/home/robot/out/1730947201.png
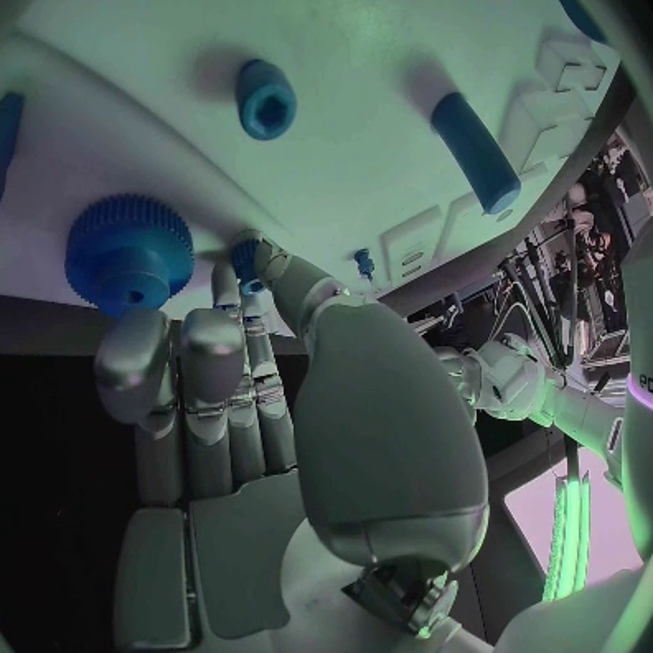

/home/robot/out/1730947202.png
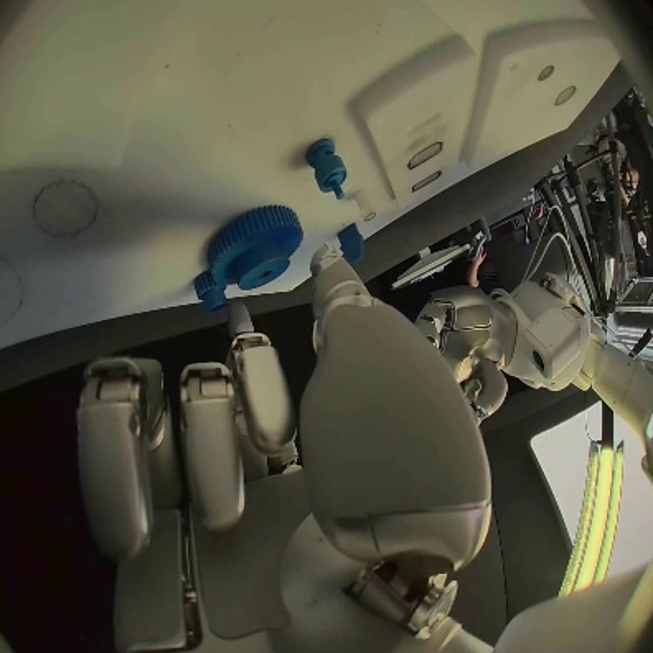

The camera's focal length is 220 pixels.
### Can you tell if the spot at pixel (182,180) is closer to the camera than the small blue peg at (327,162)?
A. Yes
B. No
A

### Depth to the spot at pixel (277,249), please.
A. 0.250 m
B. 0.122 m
B

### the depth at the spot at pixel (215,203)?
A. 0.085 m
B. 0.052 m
A

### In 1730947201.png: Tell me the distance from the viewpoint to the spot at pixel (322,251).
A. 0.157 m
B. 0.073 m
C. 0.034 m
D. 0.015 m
A

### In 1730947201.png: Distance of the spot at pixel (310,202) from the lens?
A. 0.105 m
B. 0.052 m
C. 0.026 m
A

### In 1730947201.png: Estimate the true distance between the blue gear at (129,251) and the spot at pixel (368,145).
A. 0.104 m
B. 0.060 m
A

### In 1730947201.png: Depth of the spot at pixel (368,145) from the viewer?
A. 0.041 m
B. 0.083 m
B

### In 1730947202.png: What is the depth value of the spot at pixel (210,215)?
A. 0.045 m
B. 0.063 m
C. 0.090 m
C

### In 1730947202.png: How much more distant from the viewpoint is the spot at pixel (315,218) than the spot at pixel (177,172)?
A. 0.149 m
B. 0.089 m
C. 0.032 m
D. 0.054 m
B

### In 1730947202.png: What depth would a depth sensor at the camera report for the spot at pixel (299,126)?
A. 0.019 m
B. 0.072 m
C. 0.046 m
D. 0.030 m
B

